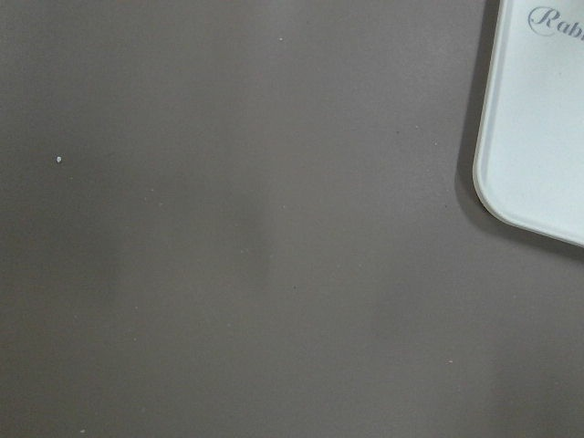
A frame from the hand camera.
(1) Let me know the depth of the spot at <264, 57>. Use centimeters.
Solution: 28.5 cm, roughly.
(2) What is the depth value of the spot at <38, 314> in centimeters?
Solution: Looks like 23.3 cm.
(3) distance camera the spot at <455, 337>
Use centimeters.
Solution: Roughly 27.4 cm.
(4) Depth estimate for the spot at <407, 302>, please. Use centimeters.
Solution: 27.2 cm.
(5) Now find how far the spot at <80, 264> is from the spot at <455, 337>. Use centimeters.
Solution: About 23.4 cm.
